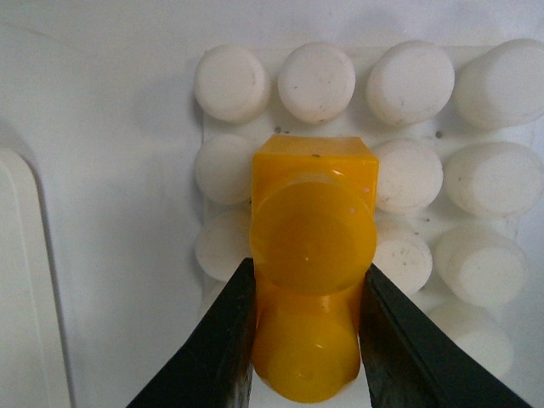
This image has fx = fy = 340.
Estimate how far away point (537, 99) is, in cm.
10.8
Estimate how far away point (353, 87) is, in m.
0.12
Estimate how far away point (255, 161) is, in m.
0.09
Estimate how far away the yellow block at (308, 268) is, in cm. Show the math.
Real size ≈ 2.7 cm
Endpoints: (255, 268), (368, 269)
Apparent size = sqrt((368 - 255)^2 + (269 - 268)^2) = 113 px
Depth = focal length * real size / apparent size = 340 * 2.7 / 113 = 8.1 cm
